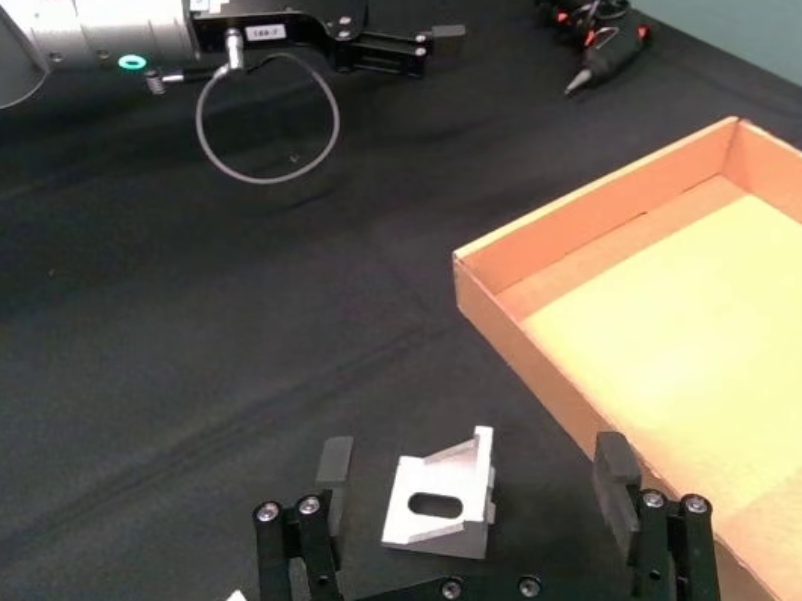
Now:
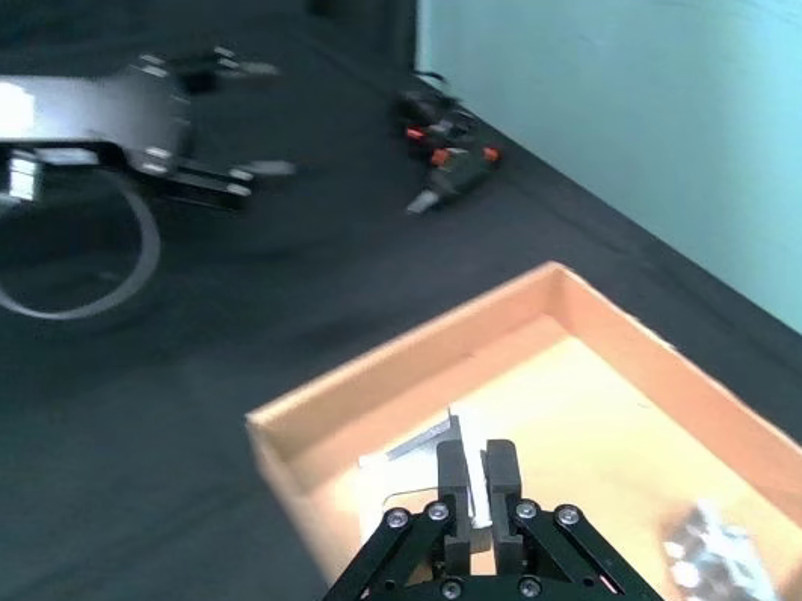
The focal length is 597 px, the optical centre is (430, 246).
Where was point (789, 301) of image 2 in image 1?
out of view
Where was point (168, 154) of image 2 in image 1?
[354, 22]
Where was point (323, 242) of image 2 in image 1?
[484, 123]
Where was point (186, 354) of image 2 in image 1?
[375, 219]
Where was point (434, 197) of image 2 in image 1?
[590, 74]
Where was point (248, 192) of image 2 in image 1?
[428, 54]
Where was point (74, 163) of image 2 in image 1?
[271, 39]
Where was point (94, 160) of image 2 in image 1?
[287, 36]
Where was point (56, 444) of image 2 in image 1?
[279, 290]
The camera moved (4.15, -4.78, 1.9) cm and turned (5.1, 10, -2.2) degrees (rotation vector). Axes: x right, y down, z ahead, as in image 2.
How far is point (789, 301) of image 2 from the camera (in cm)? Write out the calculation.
Same point in image 1: out of view, so can't triangulate
Depth by eye ≈ 67.6 cm
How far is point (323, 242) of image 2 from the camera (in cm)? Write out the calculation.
Same point in image 1: (484, 123)
Lens distortion: small
Corrected for the turn = (484, 123) rotated by (-5.1, -10, 2.2) degrees = (383, 178)
Shift in y = 178 − 242 = -64 px
Pixels from centre = 178 − 246 = -68 px
Depth = (focal length × move down − pixels from centre × move ahead) / shift = (597 × (-4.78) − (-68) × 1.9) / (-64) = (-2853.66 − (-129.2)) / (-64) = -2724.46 / (-64) = 42.6 cm
